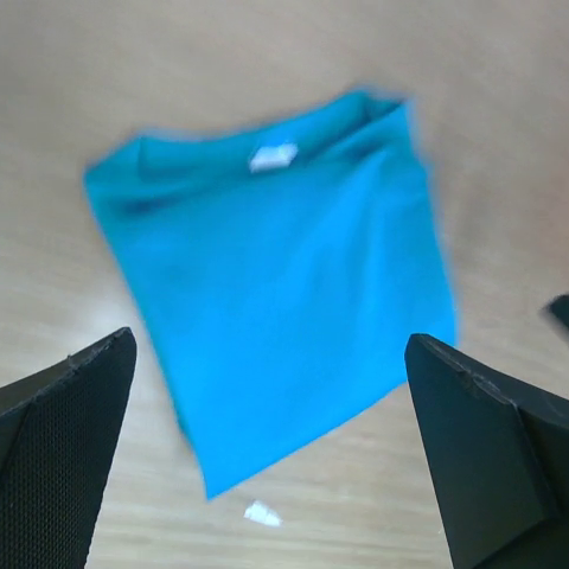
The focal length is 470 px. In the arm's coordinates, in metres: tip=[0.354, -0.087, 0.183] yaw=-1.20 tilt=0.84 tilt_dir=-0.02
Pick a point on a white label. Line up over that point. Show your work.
White label: at (272, 157)
Spot straight below the gripper: (185, 292)
Offset right in the picture ≈ 0.062 m
Offset up in the picture ≈ 0.083 m
Picture right, in the arm's axes = (cos(yaw), sin(yaw)) = (cos(-1.20), sin(-1.20)) = (0.362, -0.932)
Picture up, in the arm's axes = (-sin(yaw), cos(yaw)) = (0.932, 0.362)
Move = offset right × picture right + offset up × picture up = 0.062 × (0.362, -0.932) + 0.083 × (0.932, 0.362) = (0.100, -0.028) m
Target = tip + move = (0.354, -0.087) + (0.100, -0.028) = (0.454, -0.115) m
Length of the move = √(0.100² + (-0.028)²) = 0.104 m
Lined up before moving (within 0.02 m)? 0.104 ≥ 0.02, so no
